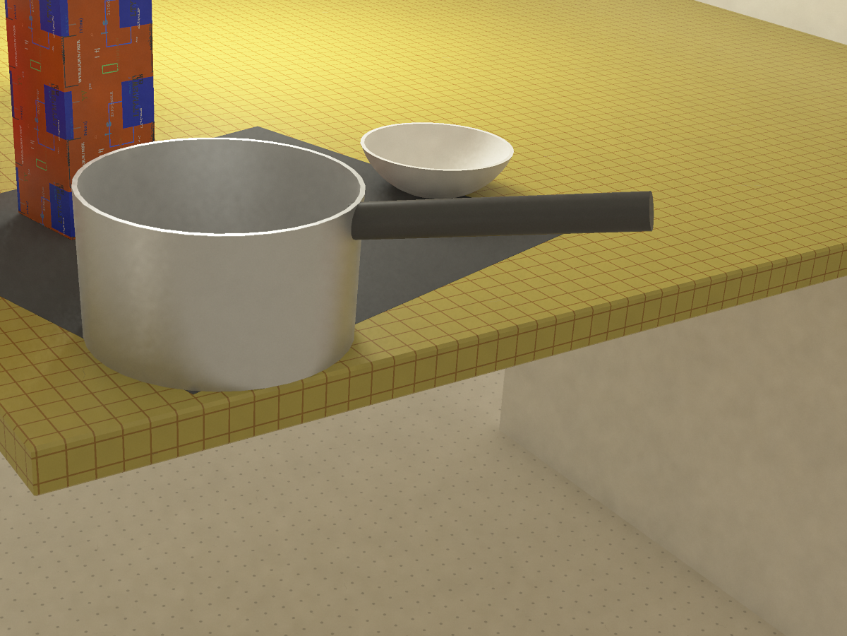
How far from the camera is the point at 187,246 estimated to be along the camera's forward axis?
0.733m

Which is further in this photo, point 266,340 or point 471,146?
point 471,146

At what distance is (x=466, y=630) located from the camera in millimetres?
1915

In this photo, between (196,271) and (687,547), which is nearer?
(196,271)

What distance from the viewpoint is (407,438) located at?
238.9 centimetres

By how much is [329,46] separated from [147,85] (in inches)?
22.27

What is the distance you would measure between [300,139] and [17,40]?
0.313 metres

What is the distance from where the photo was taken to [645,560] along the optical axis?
209.8 cm

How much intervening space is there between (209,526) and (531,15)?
36.36 inches

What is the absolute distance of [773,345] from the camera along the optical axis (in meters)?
1.861

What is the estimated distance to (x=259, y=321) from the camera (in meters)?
0.760

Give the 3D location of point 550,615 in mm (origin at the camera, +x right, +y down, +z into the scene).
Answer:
(181, 423, 1957)

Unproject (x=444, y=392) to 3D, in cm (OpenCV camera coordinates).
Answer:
(3.9, 13.8, 255.1)

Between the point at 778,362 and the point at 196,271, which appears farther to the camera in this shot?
the point at 778,362

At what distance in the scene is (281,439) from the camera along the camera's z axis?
2.358 m

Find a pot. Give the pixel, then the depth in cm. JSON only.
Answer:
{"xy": [262, 280], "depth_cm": 74.9}

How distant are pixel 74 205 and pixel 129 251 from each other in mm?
60

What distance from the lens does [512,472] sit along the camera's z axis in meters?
2.307
